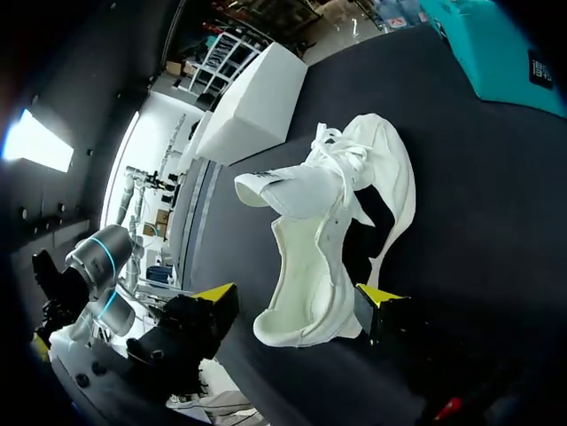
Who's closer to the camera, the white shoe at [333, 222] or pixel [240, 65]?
The white shoe at [333, 222].
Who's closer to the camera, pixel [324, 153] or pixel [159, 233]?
Pixel [324, 153].
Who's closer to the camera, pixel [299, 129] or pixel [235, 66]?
Pixel [299, 129].
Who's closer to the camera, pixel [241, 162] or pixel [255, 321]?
Pixel [255, 321].
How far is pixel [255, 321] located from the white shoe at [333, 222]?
12.2 centimeters.
